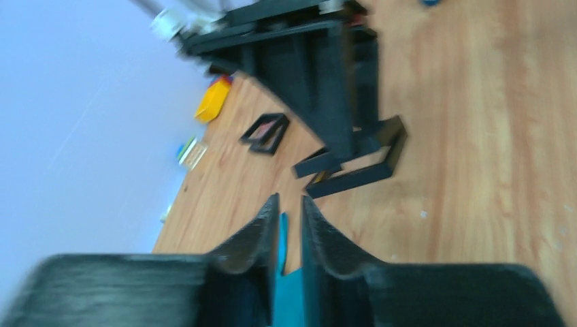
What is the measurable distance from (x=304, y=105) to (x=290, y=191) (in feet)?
0.762

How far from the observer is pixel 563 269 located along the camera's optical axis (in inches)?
7.29

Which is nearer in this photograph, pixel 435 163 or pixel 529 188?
pixel 529 188

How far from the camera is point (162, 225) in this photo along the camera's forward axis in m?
0.673

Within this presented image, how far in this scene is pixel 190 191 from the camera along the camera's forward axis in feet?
2.083

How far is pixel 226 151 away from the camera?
0.605 metres

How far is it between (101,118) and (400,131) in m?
0.627

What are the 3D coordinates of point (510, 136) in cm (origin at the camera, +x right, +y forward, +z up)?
(18.2, 24.4, 2.5)

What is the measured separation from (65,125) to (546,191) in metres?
0.726

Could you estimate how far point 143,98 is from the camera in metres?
0.678

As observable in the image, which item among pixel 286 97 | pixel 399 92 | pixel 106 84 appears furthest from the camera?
pixel 106 84

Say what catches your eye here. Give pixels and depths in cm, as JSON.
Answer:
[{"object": "garment", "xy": [288, 300], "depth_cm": 31.4}]

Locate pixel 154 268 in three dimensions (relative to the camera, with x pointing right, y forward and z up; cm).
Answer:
(-1.6, 3.4, -1.2)

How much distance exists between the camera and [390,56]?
1.301 ft

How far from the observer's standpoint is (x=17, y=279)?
0.494 metres

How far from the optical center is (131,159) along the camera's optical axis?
0.644m

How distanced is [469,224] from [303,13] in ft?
0.667

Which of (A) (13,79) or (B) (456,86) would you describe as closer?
(B) (456,86)
